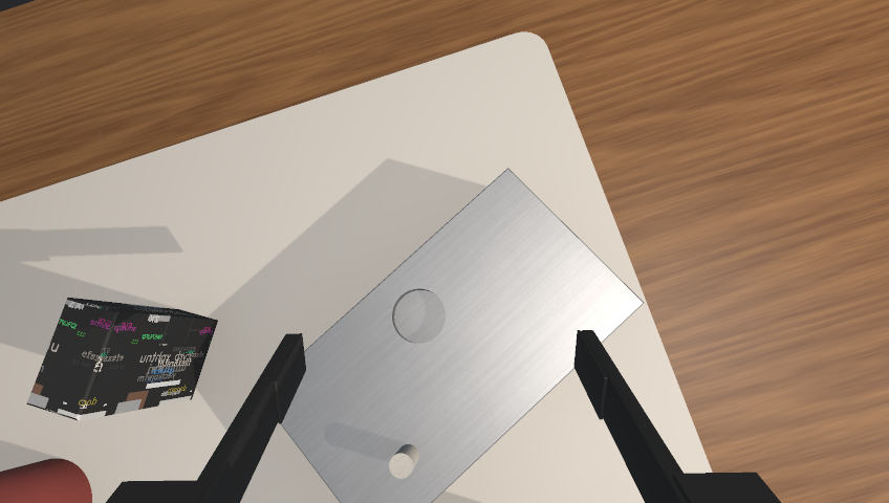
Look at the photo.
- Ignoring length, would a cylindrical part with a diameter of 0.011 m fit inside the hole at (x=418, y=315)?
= yes
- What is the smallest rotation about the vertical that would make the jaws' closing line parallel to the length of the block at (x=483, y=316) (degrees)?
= 41
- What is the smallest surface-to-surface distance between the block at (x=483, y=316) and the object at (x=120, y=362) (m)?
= 0.046
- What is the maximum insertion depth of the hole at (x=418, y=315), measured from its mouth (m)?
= 0.005
